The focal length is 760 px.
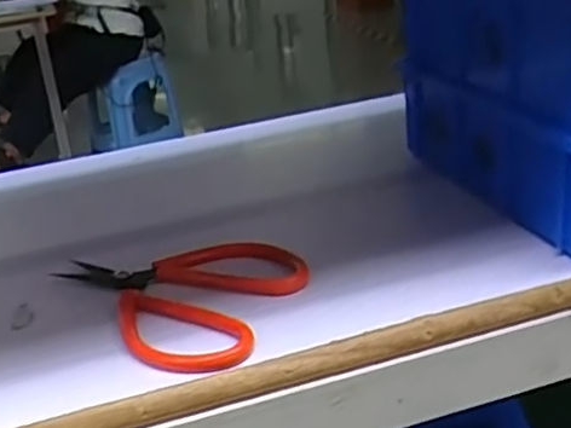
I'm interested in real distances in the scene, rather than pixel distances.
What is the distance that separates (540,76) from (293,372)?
181 millimetres

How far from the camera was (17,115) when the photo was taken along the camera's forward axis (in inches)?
105.52

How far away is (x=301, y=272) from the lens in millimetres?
373

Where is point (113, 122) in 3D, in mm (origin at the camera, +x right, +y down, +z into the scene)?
(-646, -343, 2813)

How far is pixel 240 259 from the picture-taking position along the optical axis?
38.9 cm

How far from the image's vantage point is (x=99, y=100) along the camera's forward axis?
2.848 meters

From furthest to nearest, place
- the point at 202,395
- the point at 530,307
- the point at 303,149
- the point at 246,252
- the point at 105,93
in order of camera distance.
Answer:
the point at 105,93 > the point at 303,149 > the point at 246,252 > the point at 530,307 > the point at 202,395

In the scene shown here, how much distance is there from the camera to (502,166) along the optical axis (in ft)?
1.339

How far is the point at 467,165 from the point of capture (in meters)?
0.443

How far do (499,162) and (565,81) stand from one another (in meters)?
0.071

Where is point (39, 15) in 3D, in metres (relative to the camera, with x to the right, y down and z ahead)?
(-0.843, -0.682, 2.557)

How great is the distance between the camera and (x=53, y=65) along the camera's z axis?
100.68 inches

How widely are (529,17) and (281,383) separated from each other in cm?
20.7

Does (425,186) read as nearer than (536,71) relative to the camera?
No

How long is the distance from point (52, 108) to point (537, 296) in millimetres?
2503

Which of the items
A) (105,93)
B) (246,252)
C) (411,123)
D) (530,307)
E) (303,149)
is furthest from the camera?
(105,93)

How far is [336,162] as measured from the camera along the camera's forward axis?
548 mm

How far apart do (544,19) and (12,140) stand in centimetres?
255.9

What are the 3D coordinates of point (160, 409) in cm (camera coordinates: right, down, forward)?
(-5.1, 8.0, 30.6)

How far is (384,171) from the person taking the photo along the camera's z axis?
53.5cm

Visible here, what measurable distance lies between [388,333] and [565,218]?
0.353 ft

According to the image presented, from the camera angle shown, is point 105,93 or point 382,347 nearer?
point 382,347
